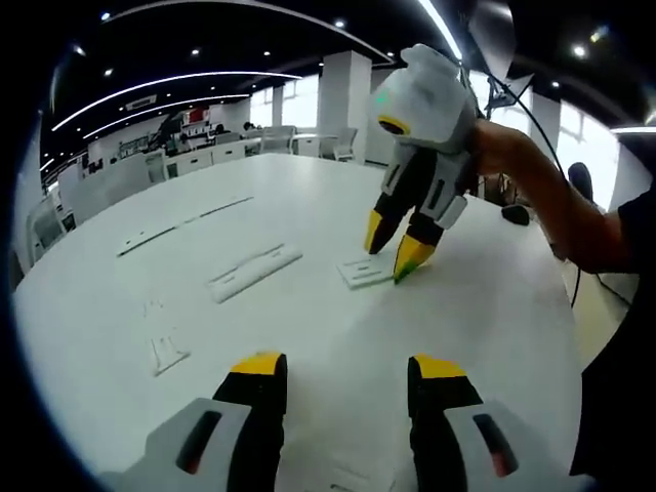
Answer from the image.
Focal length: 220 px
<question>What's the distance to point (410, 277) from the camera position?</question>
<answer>21.7 centimetres, roughly.</answer>
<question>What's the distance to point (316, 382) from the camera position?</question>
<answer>12.2 centimetres, roughly.</answer>
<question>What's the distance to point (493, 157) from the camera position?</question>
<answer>14.6 centimetres, roughly.</answer>
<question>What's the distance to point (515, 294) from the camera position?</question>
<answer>19.2 centimetres, roughly.</answer>
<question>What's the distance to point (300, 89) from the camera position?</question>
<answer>463.9 centimetres, roughly.</answer>
